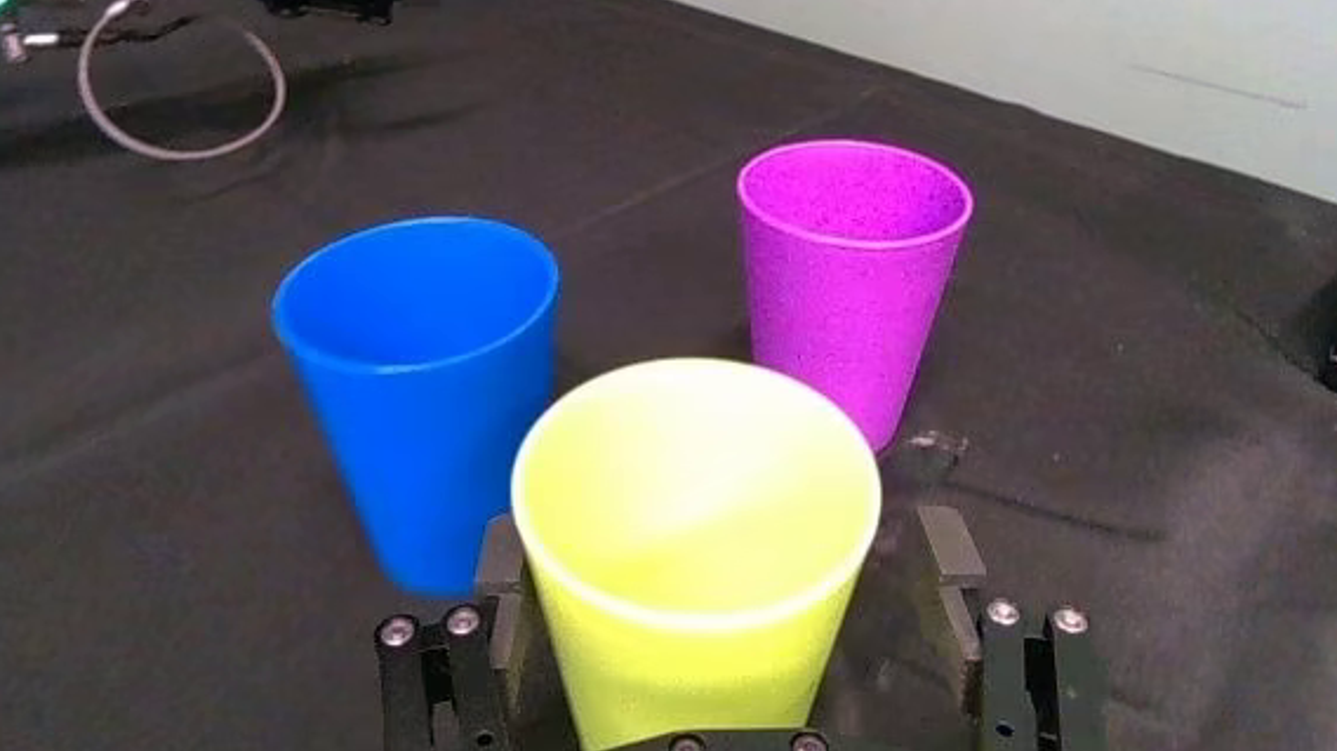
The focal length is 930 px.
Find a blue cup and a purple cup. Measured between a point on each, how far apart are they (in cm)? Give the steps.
Blue cup: pixel (417, 382), depth ≈ 18.5 cm
Purple cup: pixel (850, 278), depth ≈ 23.4 cm
Offset in the image plane ≈ 9.8 cm
Depth offset = 23.4 - 18.5 = 4.9 cm
Distance = √(offset in the image plane² + depth offset²) = √(9.8² + 4.9²) = 11.0 cm
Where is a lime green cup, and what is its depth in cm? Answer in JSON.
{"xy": [693, 554], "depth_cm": 19.3}
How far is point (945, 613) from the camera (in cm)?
15.6
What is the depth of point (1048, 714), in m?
0.14
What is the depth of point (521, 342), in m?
0.20
